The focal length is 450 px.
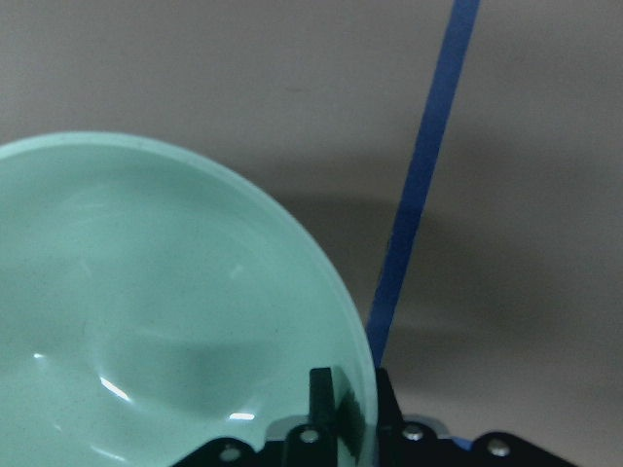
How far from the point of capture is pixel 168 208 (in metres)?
0.161

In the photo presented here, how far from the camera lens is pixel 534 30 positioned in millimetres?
171

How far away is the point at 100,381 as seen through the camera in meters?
0.177

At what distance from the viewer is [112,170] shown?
137 mm

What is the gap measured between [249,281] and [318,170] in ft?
0.170

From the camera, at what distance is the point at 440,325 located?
18.5 cm

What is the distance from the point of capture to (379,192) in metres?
0.181

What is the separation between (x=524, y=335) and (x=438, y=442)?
9.2 centimetres

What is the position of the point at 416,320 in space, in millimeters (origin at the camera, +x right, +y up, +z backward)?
(42, -35, -185)

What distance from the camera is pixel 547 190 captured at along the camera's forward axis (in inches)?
6.97

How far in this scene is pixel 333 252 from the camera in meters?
0.184

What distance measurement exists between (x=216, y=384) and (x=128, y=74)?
129mm

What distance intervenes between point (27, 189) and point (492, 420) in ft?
0.630

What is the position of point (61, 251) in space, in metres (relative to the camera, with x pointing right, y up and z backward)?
(-0.091, -0.006, -0.163)

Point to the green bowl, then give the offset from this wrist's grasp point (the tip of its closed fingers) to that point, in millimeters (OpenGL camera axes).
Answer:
[145, 310], offset (-77, 28, -14)
